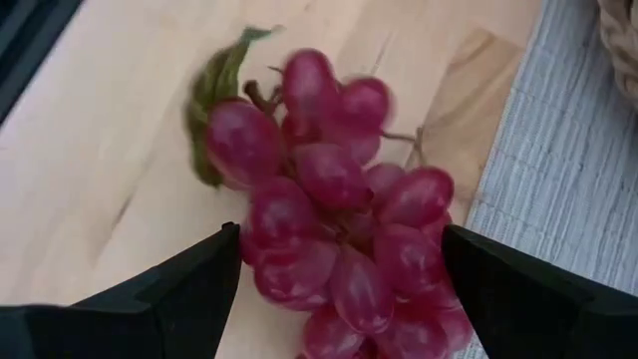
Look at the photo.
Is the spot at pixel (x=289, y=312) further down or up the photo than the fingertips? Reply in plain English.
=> In the photo, the spot at pixel (x=289, y=312) appears further down.
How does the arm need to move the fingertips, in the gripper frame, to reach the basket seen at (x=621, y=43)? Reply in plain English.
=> 119 mm right, 63 mm up and 53 mm forward from the fingertips.
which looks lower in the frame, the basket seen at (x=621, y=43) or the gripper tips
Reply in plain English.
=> The gripper tips are lower in the frame.
